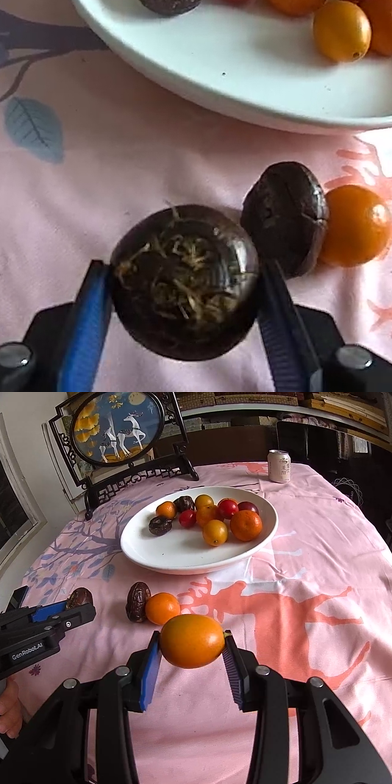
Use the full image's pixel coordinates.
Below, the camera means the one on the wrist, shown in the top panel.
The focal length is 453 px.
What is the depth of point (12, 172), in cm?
19.3
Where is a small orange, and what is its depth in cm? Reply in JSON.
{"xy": [356, 224], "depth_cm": 17.1}
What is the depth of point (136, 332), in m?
0.11
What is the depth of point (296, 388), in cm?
7.7
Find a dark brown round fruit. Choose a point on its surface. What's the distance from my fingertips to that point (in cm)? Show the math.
Where the fingertips would meet: at (181, 273), depth ≈ 13.1 cm
Dark brown round fruit: at (186, 293), depth ≈ 10.6 cm
Ahead = object depth − fingertip depth = 10.6 − 13.1 = -2.5 cm
Right of the fingertips ≈ 0.1 cm
Down from the fingertips ≈ -0.2 cm
Straight-line distance = √(ahead² + right² + down²) = √((-2.5)² + 0.1² + (-0.2)²) = 2.5 cm
